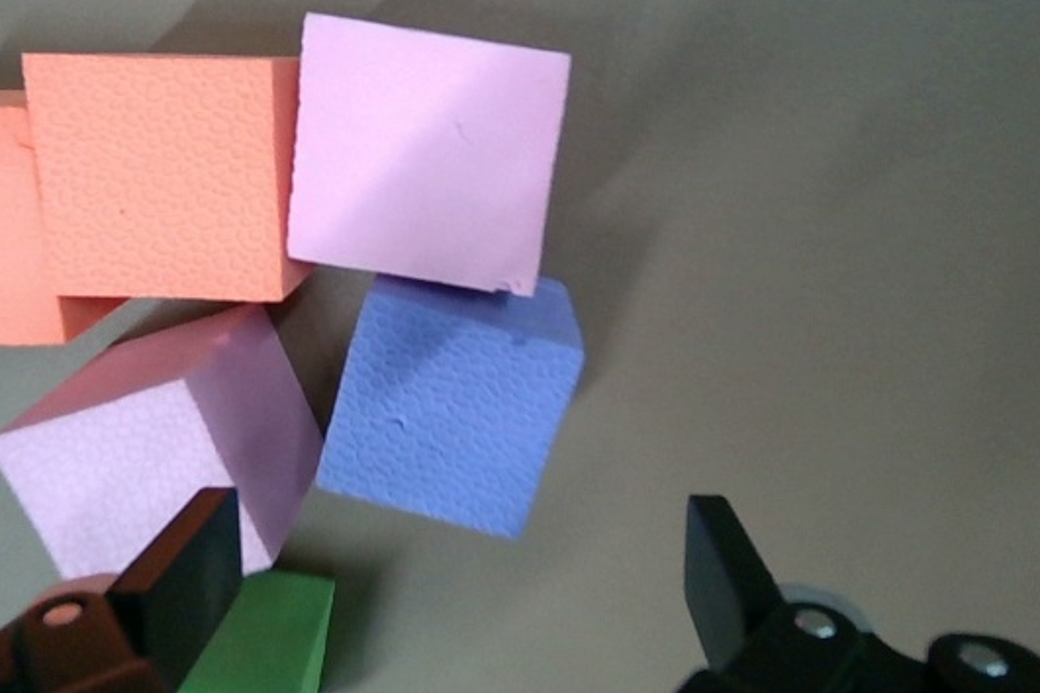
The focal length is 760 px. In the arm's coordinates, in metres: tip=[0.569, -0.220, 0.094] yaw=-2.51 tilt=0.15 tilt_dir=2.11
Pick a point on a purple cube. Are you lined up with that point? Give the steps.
Purple cube: at (451, 406)
Spot straight below the gripper: (475, 441)
Offset right in the image ≈ -0.006 m
Offset up in the image ≈ 0.011 m
Image right, in the arm's axes = (cos(yaw), sin(yaw)) = (cos(-2.51), sin(-2.51)) = (-0.807, -0.590)
Image up, in the arm's axes = (-sin(yaw), cos(yaw)) = (0.590, -0.807)
Move = offset right × image right + offset up × image up = -0.006 × (-0.807, -0.590) + 0.011 × (0.590, -0.807) = (0.011, -0.005) m
Goal = tip + move = (0.569, -0.220) + (0.011, -0.005) = (0.580, -0.225) m
Distance to move = √(0.011² + (-0.005)²) = 0.012 m
Lined up (within 0.02 m)? 0.012 < 0.02, so yes
